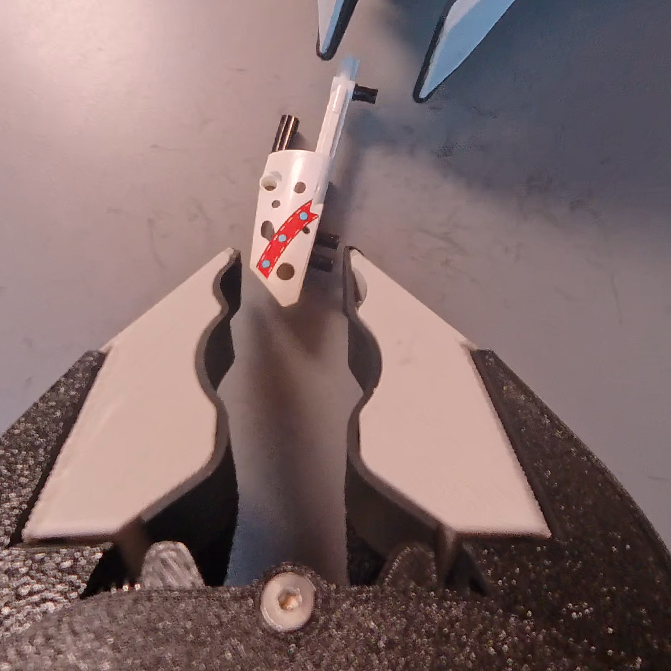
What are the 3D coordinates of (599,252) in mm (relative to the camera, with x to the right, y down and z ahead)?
(96, -32, 180)

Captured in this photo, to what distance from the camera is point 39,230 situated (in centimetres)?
15.4

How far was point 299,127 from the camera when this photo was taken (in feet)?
0.56

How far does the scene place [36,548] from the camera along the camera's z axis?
0.06 metres

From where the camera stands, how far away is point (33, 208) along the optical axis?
0.15 meters

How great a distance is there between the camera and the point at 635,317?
179 mm

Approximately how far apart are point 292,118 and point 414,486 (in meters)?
0.14

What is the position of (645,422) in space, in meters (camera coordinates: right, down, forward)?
(0.106, 0.029, 0.174)

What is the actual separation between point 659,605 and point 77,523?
7.4 cm

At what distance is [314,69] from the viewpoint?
6.91 inches

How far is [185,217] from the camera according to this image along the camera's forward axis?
162 millimetres

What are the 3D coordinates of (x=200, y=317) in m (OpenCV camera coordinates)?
(-0.031, -0.004, 0.102)

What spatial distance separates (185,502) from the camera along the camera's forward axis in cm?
6.7

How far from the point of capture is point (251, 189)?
16.6cm
